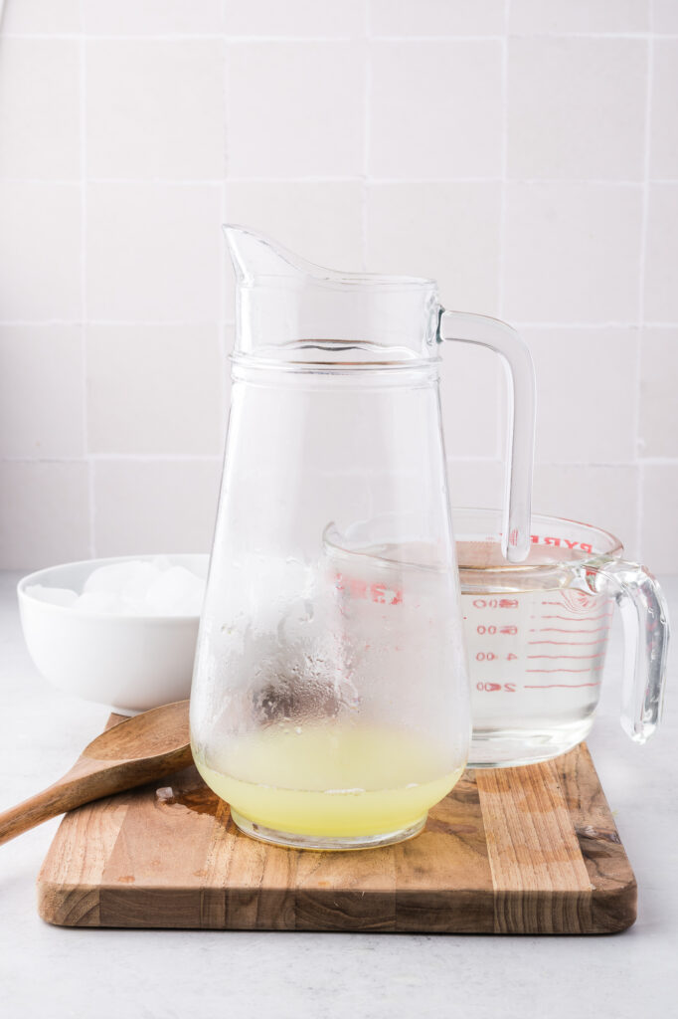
| longest extent of the glass pitcher | 0.267 meters |
| the glass pitcher width, estimated | 0.143 meters |
| deeper of the white ceramic bowl and the glass pitcher | The white ceramic bowl |
